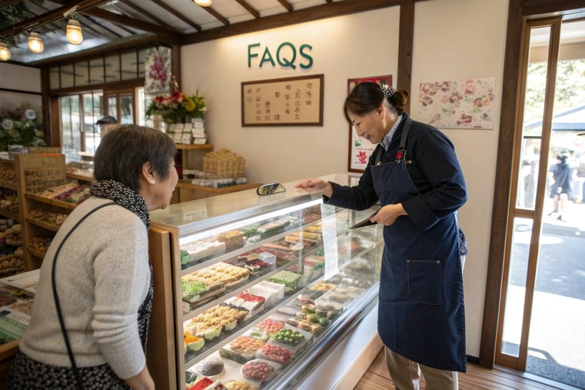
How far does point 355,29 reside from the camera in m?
3.42

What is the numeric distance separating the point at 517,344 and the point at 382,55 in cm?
278

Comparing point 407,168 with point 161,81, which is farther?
point 161,81

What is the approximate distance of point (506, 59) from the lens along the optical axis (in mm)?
2730

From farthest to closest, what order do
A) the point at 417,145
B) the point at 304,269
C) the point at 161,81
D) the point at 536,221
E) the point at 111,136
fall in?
the point at 161,81
the point at 536,221
the point at 304,269
the point at 417,145
the point at 111,136

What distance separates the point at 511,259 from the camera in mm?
3010

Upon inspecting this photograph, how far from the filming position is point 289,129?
13.0 ft

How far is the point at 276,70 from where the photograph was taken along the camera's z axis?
155 inches

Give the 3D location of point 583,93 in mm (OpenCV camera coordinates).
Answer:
(2210, -769, 2809)

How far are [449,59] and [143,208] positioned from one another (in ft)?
9.12

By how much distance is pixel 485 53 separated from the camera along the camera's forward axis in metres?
2.83

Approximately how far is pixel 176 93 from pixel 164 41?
2.47 feet

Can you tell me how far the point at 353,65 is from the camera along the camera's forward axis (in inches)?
137

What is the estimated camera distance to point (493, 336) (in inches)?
119

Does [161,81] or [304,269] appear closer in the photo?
[304,269]

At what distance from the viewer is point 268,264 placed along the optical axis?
211 cm

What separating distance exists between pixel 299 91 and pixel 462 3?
162 centimetres

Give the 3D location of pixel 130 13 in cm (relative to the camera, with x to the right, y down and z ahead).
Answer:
(-193, -216, 439)

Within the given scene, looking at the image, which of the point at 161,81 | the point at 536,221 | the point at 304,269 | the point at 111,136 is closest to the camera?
the point at 111,136

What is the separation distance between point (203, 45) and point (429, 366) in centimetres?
412

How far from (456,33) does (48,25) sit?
19.8 feet

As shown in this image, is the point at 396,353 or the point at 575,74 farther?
the point at 575,74

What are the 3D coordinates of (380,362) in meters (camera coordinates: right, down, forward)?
(0.72, 1.38, 3.04)
